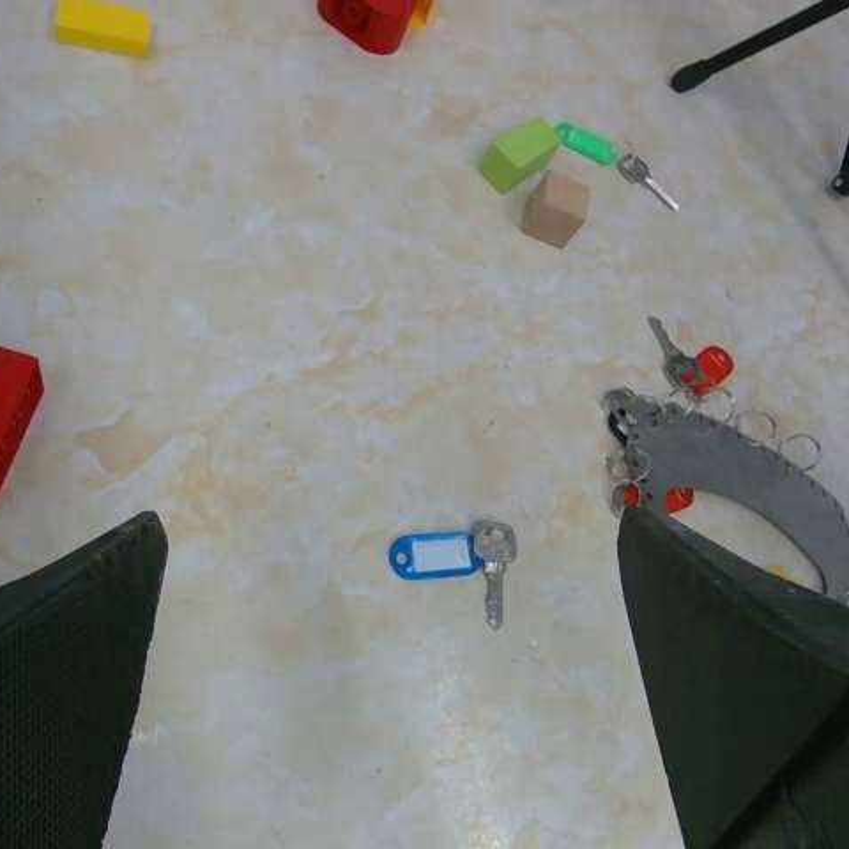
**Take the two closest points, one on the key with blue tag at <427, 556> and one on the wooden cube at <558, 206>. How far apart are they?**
20.2 centimeters.

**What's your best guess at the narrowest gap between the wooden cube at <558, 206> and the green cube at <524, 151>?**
1.1 centimeters.

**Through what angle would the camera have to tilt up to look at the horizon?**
59 degrees.

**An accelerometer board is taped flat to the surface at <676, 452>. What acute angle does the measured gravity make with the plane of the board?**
87 degrees.

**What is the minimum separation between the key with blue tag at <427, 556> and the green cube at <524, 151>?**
22.9 centimeters.

